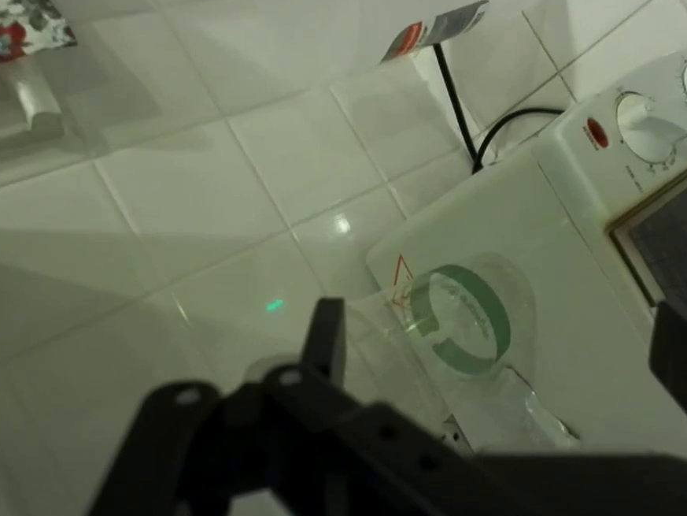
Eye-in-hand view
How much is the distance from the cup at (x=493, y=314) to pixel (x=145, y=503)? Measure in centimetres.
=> 30.0 centimetres
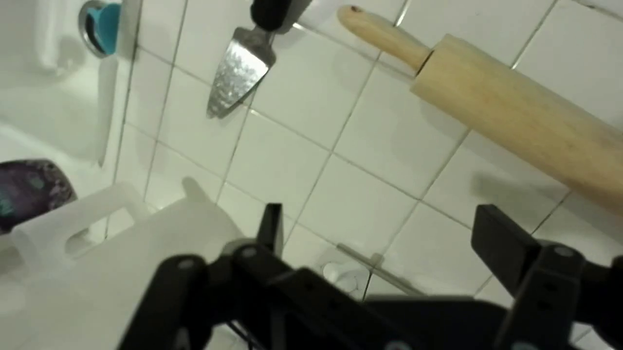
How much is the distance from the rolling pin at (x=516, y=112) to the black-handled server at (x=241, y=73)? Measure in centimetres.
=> 28.7 centimetres
